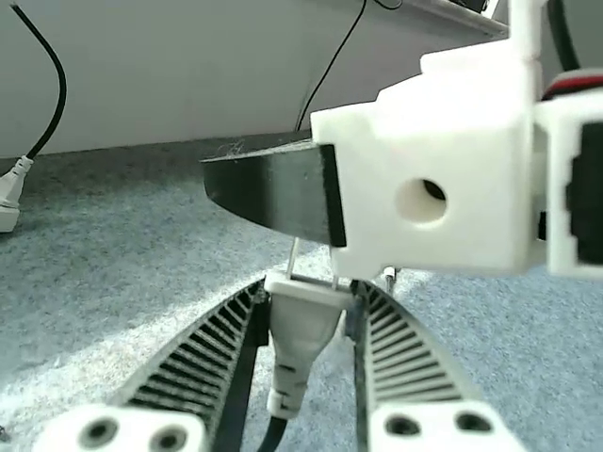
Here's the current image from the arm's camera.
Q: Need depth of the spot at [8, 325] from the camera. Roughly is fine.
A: Depth: 11 inches.
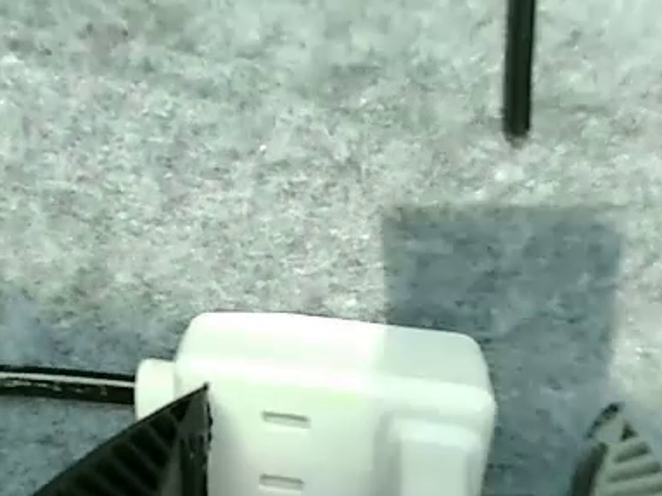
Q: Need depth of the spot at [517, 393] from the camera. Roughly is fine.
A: Depth: 6 inches.
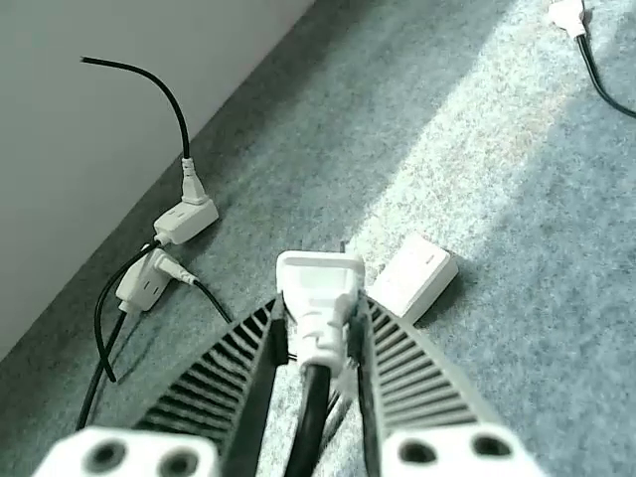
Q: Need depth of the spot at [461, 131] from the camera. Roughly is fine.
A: Depth: 13 inches.
